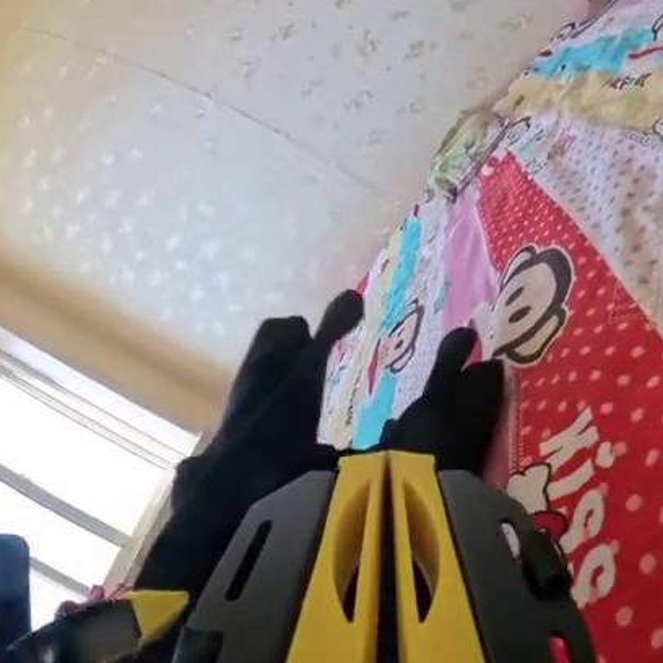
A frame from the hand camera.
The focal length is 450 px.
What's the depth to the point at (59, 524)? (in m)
1.62 m
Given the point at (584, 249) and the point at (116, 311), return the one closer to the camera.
The point at (584, 249)
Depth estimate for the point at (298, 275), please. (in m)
1.81 m
